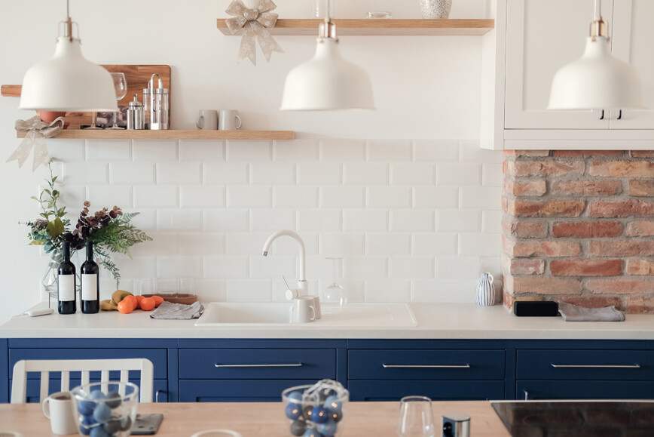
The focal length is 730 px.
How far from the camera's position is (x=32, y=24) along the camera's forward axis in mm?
3469

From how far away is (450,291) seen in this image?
3.57 m

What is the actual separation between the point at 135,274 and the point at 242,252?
529 millimetres

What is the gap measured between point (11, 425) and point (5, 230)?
1.85 metres

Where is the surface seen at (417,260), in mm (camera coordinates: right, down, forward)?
(442, 206, 3555)

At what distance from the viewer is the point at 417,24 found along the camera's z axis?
10.6 ft

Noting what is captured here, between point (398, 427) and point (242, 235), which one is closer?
point (398, 427)

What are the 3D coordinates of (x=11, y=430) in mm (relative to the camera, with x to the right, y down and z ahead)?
(-817, 549, 1891)

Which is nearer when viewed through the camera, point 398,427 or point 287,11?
point 398,427

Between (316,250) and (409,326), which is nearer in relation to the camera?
(409,326)

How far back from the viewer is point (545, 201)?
3.27 metres

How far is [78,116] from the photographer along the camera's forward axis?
3.45 metres

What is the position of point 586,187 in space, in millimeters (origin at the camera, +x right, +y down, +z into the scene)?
(1160, -138, 3260)

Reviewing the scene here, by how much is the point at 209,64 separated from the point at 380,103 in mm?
840

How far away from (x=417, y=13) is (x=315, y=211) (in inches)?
41.9

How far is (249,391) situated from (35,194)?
1.46 meters

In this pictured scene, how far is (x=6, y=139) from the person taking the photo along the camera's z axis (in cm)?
351

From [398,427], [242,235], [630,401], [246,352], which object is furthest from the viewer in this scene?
[242,235]

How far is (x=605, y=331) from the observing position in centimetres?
298

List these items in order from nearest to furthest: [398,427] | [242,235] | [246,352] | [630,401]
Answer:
[398,427] < [630,401] < [246,352] < [242,235]

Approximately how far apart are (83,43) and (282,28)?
3.25ft

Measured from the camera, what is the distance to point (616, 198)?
3.28m

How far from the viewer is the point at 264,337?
9.83 ft
